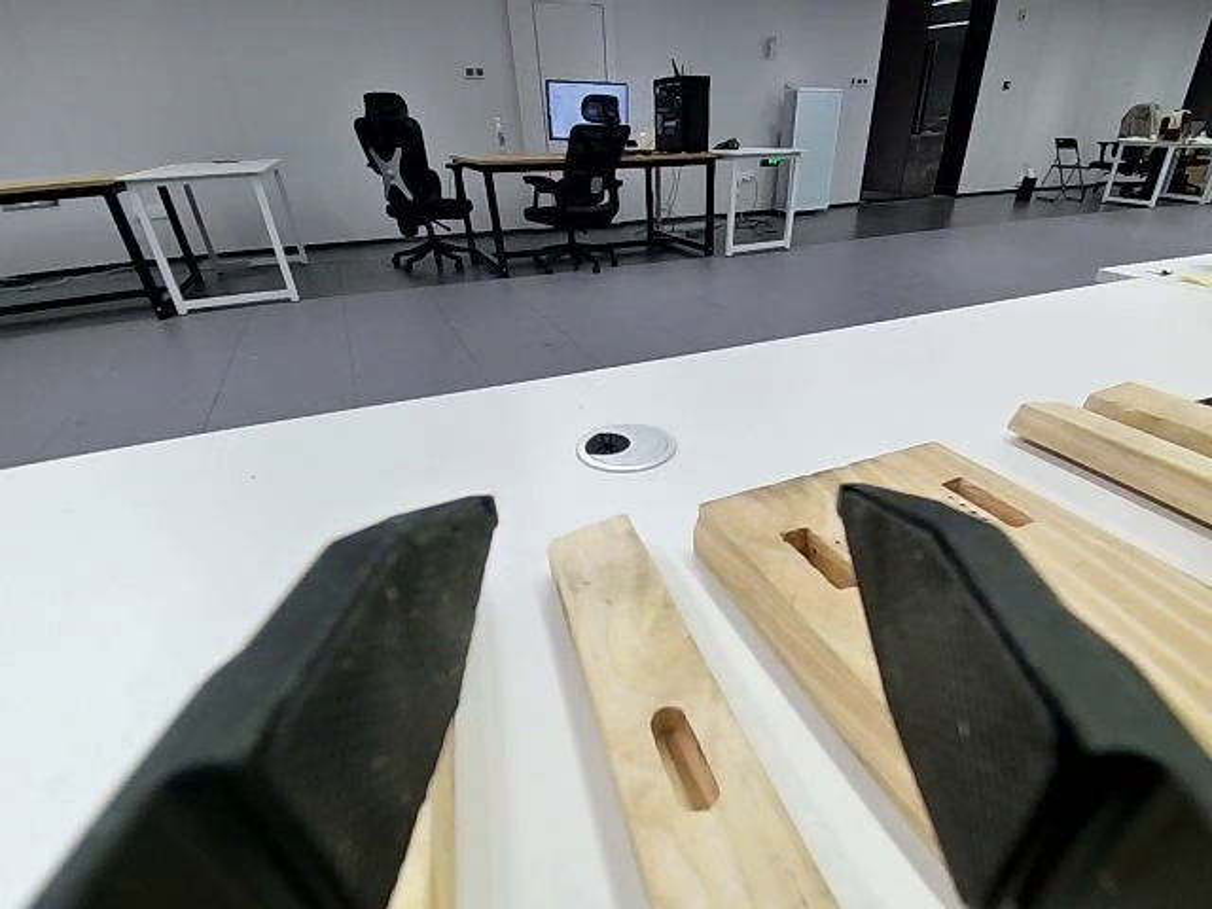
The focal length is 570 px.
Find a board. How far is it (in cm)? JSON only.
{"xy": [716, 841], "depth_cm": 14.0}
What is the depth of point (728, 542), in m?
0.24
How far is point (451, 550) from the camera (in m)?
0.08
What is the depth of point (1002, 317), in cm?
55.5
